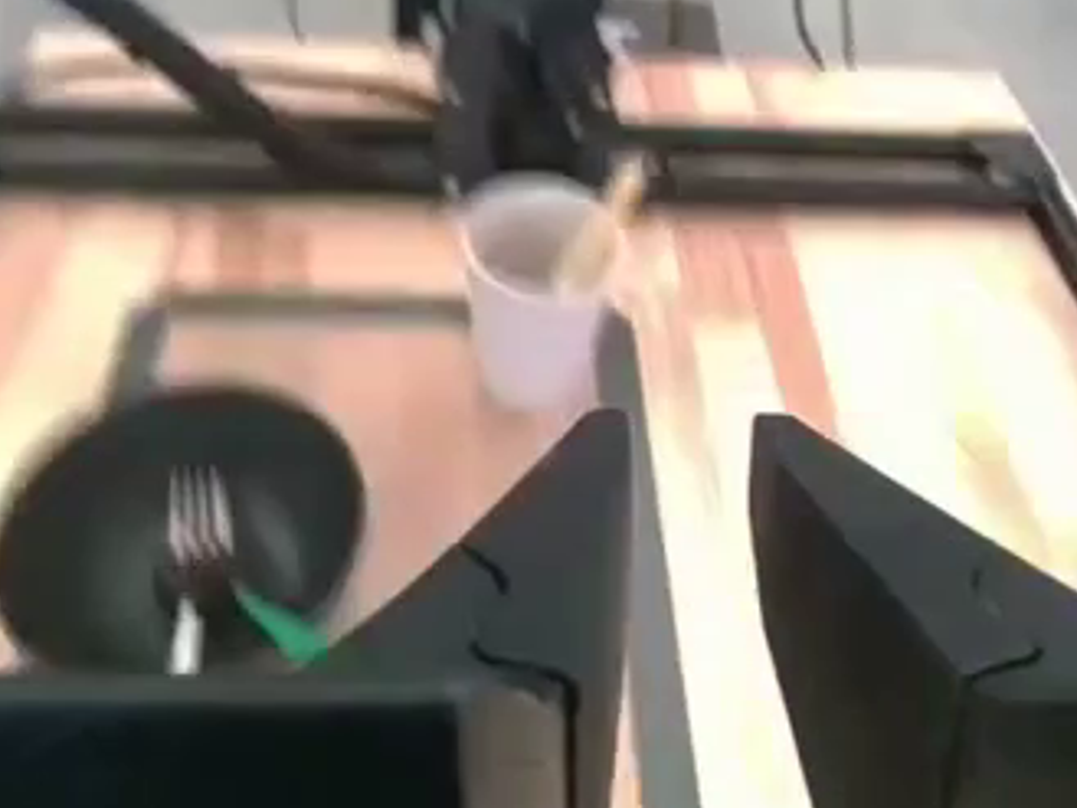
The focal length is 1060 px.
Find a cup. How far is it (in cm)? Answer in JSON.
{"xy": [528, 207], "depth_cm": 56.8}
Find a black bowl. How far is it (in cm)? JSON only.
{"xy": [83, 610], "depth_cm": 44.9}
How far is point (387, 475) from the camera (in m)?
0.556
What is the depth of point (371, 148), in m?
0.733
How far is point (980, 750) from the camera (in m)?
0.057
